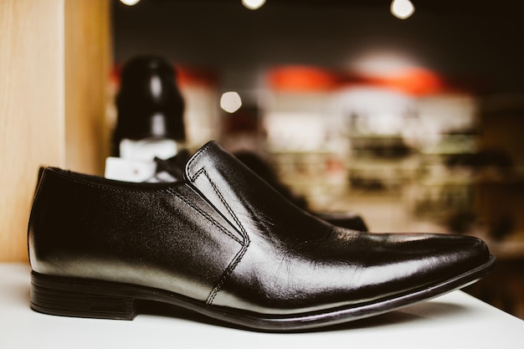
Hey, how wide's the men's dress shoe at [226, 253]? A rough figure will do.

Roughly 11 cm

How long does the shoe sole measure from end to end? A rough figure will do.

Roughly 30 cm

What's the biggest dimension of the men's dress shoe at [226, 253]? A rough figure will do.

Roughly 30 cm

